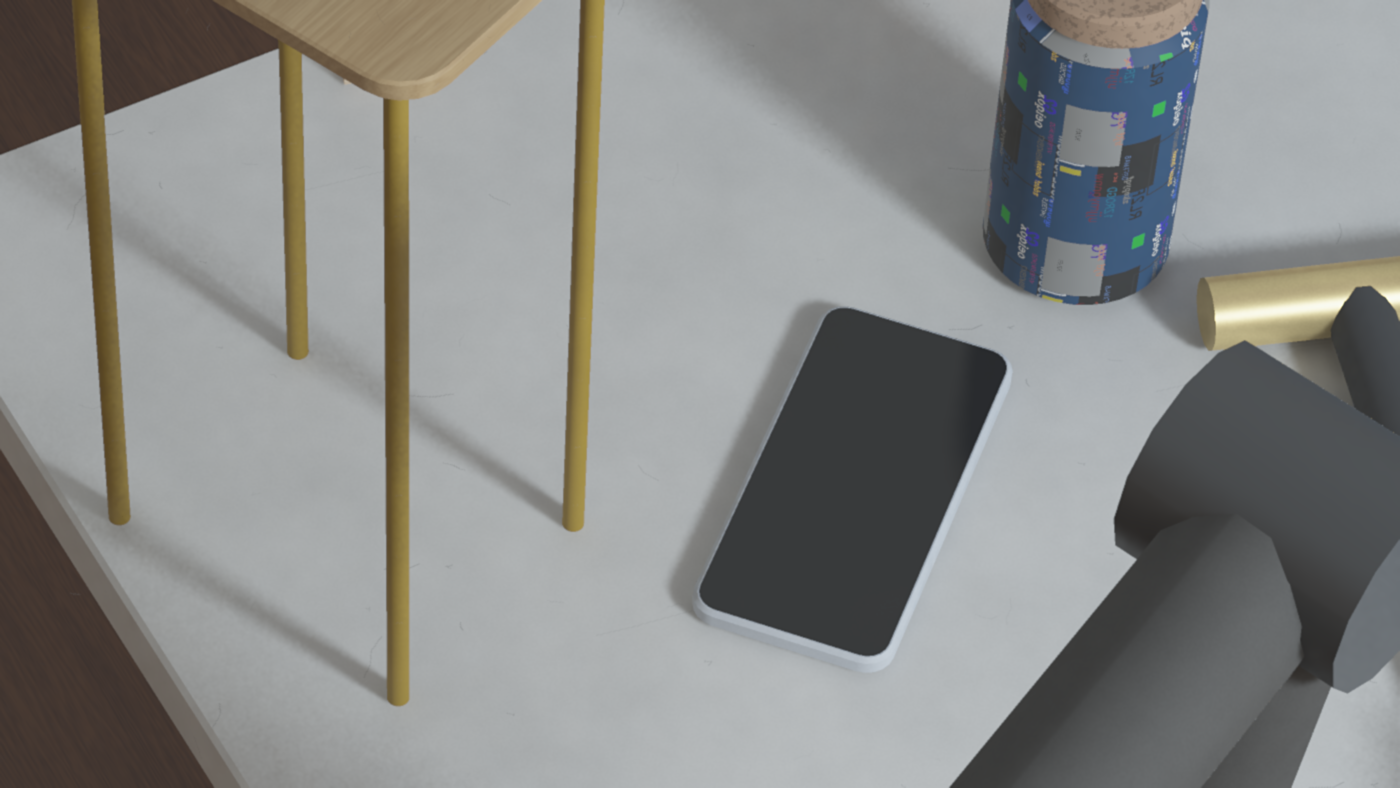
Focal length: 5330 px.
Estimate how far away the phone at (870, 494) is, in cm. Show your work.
Real size ≈ 7.3 cm
Endpoints: (759, 447), (948, 528)
Apparent size = sqrt((948 - 759)^2 + (528 - 447)^2) = 206 px
Depth = focal length * real size / apparent size = 5330 * 7.3 / 206 = 188.9 cm
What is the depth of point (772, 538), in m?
1.841
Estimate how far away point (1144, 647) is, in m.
1.376
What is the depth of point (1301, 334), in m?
1.905
